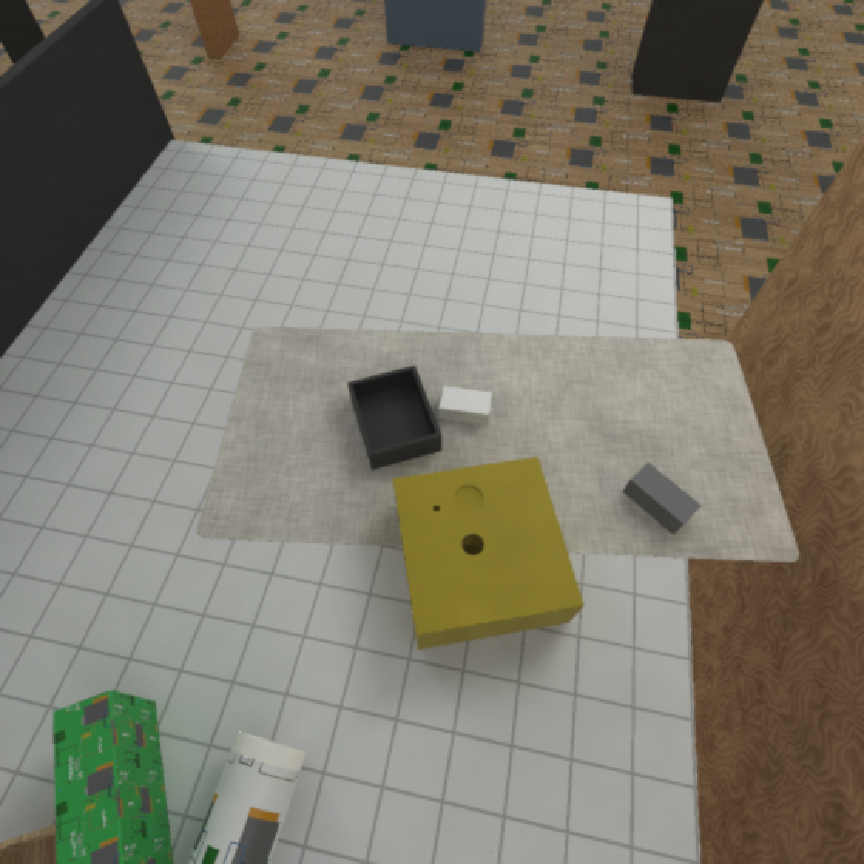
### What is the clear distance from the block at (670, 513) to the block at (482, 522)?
~108mm.

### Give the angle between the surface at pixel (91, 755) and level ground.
~0°.

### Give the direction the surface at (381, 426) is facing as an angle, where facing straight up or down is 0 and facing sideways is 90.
~0°.

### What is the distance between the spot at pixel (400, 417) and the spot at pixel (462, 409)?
~81mm.

